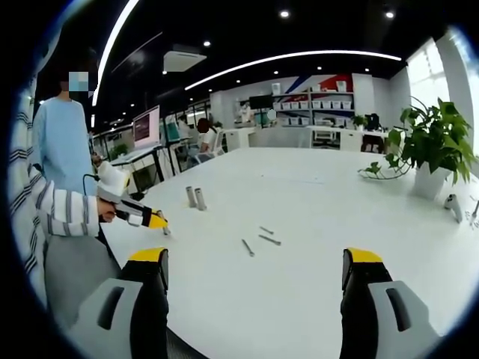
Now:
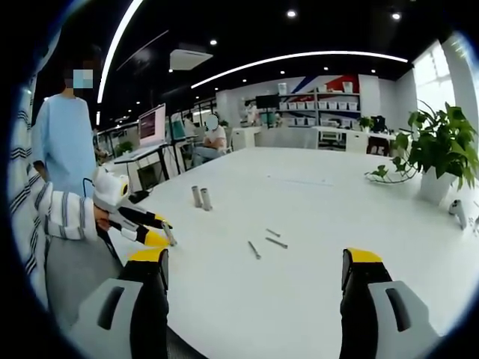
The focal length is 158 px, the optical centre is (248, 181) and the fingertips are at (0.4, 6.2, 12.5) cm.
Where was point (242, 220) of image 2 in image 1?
[235, 218]
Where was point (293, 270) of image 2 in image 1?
[288, 267]
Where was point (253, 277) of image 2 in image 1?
[248, 274]
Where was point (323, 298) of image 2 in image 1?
[323, 297]
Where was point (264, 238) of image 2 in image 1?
[257, 236]
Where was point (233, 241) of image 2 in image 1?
[227, 240]
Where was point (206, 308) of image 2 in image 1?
[203, 306]
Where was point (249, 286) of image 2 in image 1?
[244, 284]
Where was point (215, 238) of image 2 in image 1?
[209, 236]
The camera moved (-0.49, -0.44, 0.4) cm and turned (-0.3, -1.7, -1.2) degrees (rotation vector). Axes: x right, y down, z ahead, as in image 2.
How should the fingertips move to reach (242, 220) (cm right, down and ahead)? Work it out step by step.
Match in image 1: (235, 218)
Lens distortion: small
Corrected for the turn = (235, 218) rotated by (0.3, 1.7, 1.2) degrees = (239, 217)
Disparity in x = 239 - 242 = -3 px, too small to triangulate
Estimated depth: about 38.5 cm
Right of the camera: about -1.5 cm
Down from the camera: about 9.8 cm
Offset = (right, down, depth) - fingertips = (-1.5, 9.8, 38.5) - (0.4, 6.2, 12.5) = (-1.9, 3.6, 26.0) cm
Between the fingers? no
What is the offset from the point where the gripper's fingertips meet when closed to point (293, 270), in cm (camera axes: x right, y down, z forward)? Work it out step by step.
Match in image 1: (288, 267)
Lens distortion: too large to triangulate
Estimated depth: about 22.8 cm
Right of the camera: about 7.7 cm
Down from the camera: about 15.1 cm
Offset = (right, down, depth) - fingertips = (7.7, 15.1, 22.8) - (0.4, 6.2, 12.5) = (7.3, 8.9, 10.3) cm
Between the fingers? no
